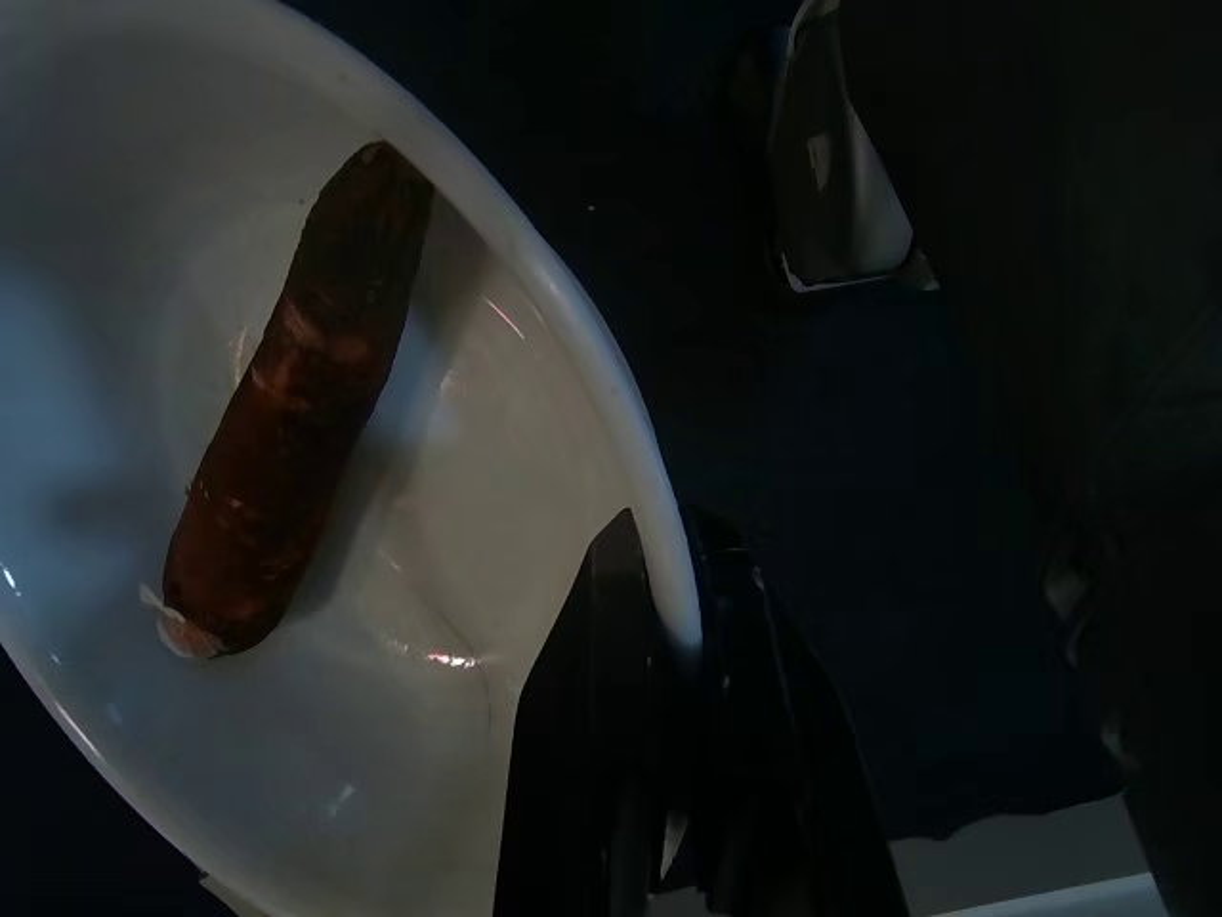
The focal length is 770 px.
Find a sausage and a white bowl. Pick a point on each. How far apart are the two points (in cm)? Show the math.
Sausage: pixel (243, 543), depth ≈ 13.3 cm
White bowl: pixel (325, 765), depth ≈ 14.9 cm
Offset across the image ≈ 4.6 cm
Depth offset = 14.9 - 13.3 = 1.6 cm
Total distance = sqrt(offset across the image^2 + depth offset^2) = sqrt(4.6^2 + 1.6^2) = 4.9 cm
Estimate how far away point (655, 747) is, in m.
0.067
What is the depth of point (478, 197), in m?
0.067
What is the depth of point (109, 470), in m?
0.153
